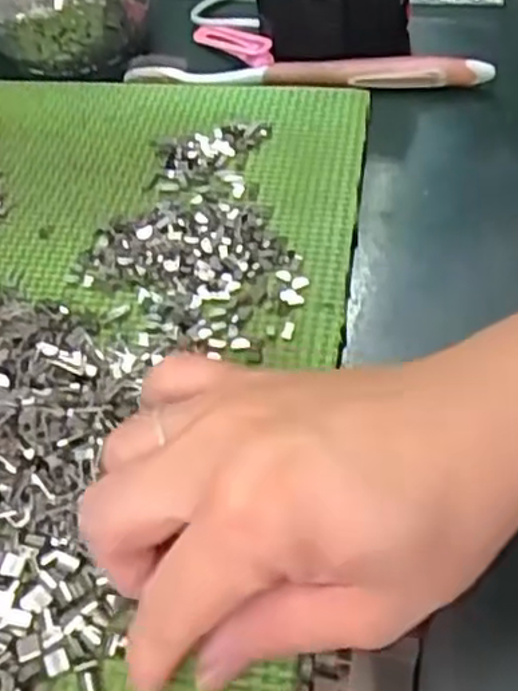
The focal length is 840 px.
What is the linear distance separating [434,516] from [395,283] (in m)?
0.150

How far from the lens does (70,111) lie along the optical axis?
41.9 centimetres

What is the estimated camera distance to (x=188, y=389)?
24.4 centimetres

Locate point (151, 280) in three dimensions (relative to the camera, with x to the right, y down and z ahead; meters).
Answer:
(-0.043, -0.026, 0.334)

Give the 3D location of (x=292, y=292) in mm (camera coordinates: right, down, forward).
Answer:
(13, -20, 322)

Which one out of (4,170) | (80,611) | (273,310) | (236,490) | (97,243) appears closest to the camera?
(236,490)

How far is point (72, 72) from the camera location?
0.447 metres

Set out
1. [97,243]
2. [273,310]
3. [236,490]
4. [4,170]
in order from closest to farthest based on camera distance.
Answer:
[236,490] < [273,310] < [97,243] < [4,170]

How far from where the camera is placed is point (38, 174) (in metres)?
0.389

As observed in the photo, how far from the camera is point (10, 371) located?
0.291 m

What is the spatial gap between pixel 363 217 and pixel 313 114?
68 mm

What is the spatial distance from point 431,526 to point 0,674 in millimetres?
130

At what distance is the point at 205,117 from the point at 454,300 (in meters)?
0.159

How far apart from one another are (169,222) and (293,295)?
67 mm

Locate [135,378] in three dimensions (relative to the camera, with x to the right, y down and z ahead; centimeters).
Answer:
(-4.3, 1.1, 30.0)

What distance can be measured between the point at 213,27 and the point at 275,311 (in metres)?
0.216

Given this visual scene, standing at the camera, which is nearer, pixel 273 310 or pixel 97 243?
pixel 273 310

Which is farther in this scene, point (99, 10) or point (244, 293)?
point (99, 10)

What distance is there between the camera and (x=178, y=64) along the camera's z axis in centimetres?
43.2

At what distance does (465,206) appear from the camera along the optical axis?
35.9cm

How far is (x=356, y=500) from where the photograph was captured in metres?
0.196

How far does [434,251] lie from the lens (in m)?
0.343

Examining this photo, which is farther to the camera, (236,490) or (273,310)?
(273,310)
